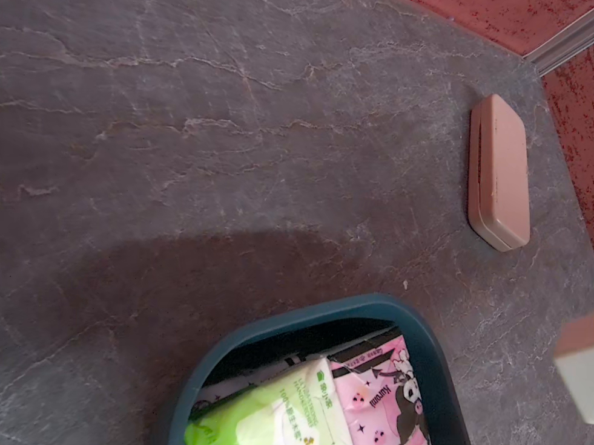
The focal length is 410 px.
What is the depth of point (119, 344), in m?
0.196
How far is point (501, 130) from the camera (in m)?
0.439
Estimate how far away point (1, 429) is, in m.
0.163
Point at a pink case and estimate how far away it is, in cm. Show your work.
Pixel: (498, 154)
Endpoints: (493, 94), (500, 251)
Span in the image = √((500 − 493)² + (251 − 94)²) = 157 px
Actual span ≈ 16.5 cm
Depth = focal length × actual span / span in the image = 410 × 16.5 / 157 = 43.1 cm
